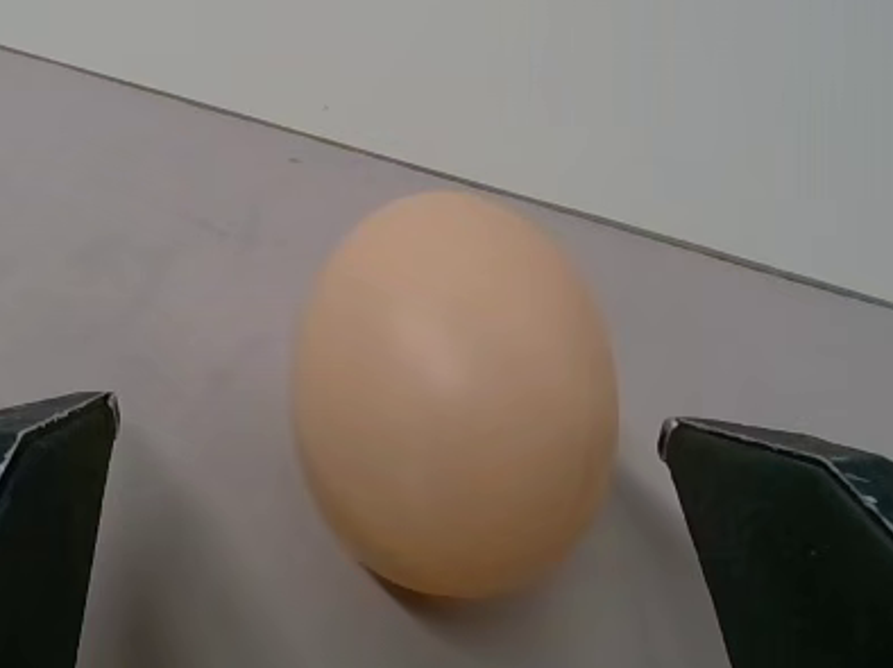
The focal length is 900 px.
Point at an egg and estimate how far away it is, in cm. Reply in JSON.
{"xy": [454, 381], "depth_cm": 9.7}
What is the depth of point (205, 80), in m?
0.16
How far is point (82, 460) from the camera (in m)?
0.09
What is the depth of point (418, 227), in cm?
11.2
